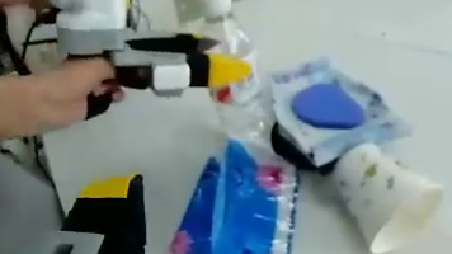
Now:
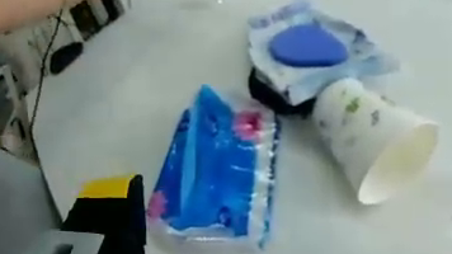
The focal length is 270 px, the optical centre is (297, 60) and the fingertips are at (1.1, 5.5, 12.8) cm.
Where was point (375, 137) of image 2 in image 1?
[389, 200]
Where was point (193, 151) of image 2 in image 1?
[222, 202]
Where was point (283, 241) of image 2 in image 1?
out of view
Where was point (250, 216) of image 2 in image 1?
out of view
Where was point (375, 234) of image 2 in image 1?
out of view
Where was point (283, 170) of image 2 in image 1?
[302, 221]
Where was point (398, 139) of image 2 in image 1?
[408, 201]
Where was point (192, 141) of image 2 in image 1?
[221, 193]
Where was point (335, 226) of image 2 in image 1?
out of view
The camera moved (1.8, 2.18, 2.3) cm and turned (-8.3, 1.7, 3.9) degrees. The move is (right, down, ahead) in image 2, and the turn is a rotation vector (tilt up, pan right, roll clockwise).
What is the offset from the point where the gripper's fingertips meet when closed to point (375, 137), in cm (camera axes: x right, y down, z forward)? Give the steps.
Same point in image 1: (389, 200)
Lens distortion: too large to triangulate
Depth ≈ 15.0 cm
Right of the camera ≈ 4.6 cm
Down from the camera ≈ 4.5 cm
From the fingertips = (right, down, depth) − fingertips = (4.6, 4.5, 15.0) − (1.1, 5.5, 12.8) = (3.5, -1.0, 2.2) cm
Between the fingers? no
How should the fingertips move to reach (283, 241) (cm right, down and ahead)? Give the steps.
Same point in image 1: out of view, so can't triangulate
Depth ≈ 15.8 cm
Right of the camera ≈ -0.9 cm
Down from the camera ≈ 12.7 cm
From the fingertips = (right, down, depth) − fingertips = (-0.9, 12.7, 15.8) − (1.1, 5.5, 12.8) = (-2.0, 7.2, 3.0) cm
Between the fingers? no
